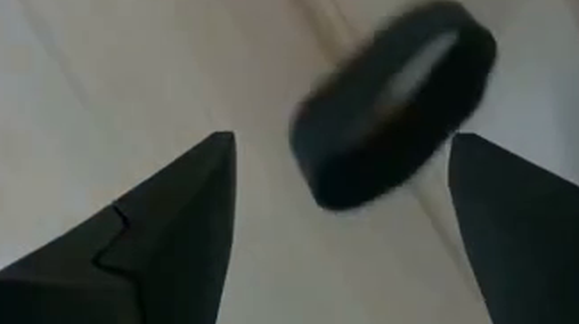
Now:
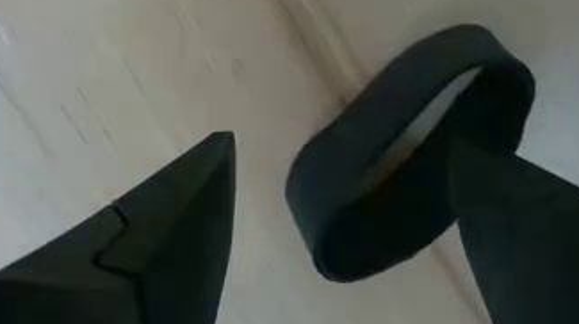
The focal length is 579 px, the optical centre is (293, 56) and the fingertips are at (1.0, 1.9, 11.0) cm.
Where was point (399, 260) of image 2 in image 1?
[386, 192]
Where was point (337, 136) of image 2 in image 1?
[333, 91]
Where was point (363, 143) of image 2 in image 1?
[356, 100]
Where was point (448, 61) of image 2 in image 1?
[427, 29]
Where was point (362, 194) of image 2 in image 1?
[354, 140]
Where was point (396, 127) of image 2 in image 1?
[382, 81]
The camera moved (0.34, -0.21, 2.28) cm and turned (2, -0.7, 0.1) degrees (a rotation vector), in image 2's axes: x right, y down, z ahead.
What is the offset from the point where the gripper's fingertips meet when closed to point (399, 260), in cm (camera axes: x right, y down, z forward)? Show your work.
Match in image 1: (386, 192)
Lens distortion: small
Without the rotation = (386, 192) rotated by (-2, 0.7, -0.1) degrees = (394, 214)
Disparity in y = 214 - 260 = -46 px
Pixels from centre = 214 - 56 = 158 px
Depth = (focal length · move down - pixels from centre · move ahead) / disparity = (579 · (-0.21) - 158 · 2.28) / (-46) = (-121.59 - 360.24) / (-46) = -481.83 / (-46) = 10.5 cm
Right of the camera = (x - centre x) · depth / focal length = (399 - 293) · 10.5 / 579 = 1.9 cm
Down from the camera = (y - centre y) · depth / focal length = (260 - 56) · 10.5 / 579 = 3.7 cm
From the fingertips = (right, down, depth) - fingertips = (1.9, 3.7, 10.5) - (1.0, 1.9, 11.0) = (0.9, 1.8, -0.5) cm
Between the fingers? maybe
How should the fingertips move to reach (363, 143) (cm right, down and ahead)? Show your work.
Match in image 1: (356, 100)
Lens distortion: small
Without the rotation = (356, 100) rotated by (-2, 0.7, -0.1) degrees = (363, 120)
Disparity in y = 120 - 143 = -23 px
Pixels from centre = 120 - 56 = 64 px
Depth = (focal length · move down - pixels from centre · move ahead) / disparity = (579 · (-0.21) - 64 · 2.28) / (-23) = (-121.59 - 145.92) / (-23) = -267.51 / (-23) = 11.6 cm
Right of the camera = (x - centre x) · depth / focal length = (363 - 293) · 11.6 / 579 = 1.4 cm
Down from the camera = (y - centre y) · depth / focal length = (143 - 56) · 11.6 / 579 = 1.7 cm
From the fingertips = (right, down, depth) - fingertips = (1.4, 1.7, 11.6) - (1.0, 1.9, 11.0) = (0.4, -0.2, 0.6) cm
Between the fingers? maybe
